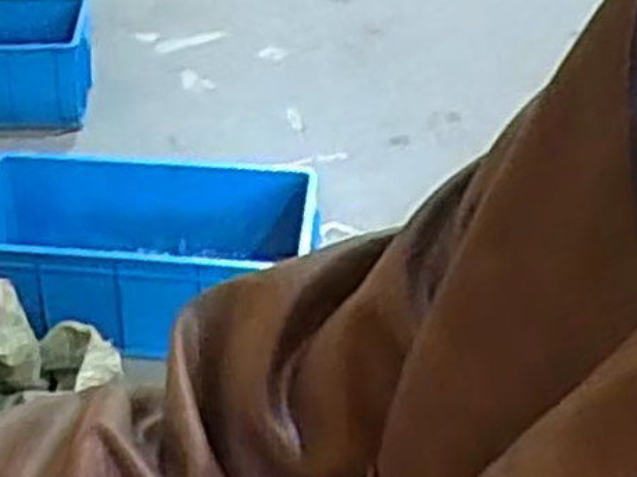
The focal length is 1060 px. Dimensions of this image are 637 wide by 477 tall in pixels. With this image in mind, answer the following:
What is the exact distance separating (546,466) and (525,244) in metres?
0.061

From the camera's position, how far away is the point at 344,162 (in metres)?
2.476

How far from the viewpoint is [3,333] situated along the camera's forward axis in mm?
1471

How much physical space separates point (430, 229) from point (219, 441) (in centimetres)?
9.0

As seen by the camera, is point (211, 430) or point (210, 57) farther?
point (210, 57)

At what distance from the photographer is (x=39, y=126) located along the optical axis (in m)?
2.458

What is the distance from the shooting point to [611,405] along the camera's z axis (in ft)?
0.730

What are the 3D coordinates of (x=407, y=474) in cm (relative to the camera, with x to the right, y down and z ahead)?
(2.2, 6.1, 28.5)

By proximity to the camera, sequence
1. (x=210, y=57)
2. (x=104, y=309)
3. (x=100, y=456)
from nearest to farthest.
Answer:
1. (x=100, y=456)
2. (x=104, y=309)
3. (x=210, y=57)

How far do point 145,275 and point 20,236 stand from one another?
0.242 m

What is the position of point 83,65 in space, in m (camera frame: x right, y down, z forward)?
(-0.576, -0.428, 2.562)

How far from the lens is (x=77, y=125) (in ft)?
8.427

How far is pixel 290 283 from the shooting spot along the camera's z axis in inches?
13.80

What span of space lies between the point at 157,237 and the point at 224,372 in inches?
63.70

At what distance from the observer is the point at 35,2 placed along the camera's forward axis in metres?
2.522

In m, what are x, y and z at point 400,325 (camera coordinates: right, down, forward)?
(0.022, 0.024, 0.310)

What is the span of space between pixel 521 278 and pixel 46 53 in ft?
7.505

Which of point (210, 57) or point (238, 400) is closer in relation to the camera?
point (238, 400)

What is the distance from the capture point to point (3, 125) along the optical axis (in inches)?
95.23

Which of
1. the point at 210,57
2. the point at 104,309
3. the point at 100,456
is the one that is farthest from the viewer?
the point at 210,57

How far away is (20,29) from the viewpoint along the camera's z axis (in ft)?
7.809

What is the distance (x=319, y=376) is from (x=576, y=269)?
0.295 feet
